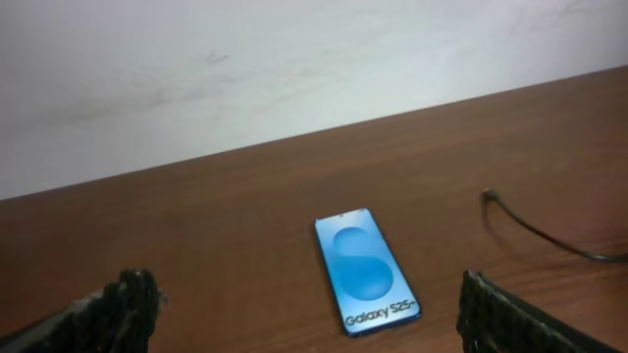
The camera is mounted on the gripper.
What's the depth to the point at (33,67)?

around 486 mm

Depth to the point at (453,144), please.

around 521 mm

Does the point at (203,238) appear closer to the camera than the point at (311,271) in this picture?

no

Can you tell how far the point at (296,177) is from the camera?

around 512 mm

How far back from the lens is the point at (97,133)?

around 560 mm

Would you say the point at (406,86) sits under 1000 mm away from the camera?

yes

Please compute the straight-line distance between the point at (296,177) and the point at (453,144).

around 263 mm

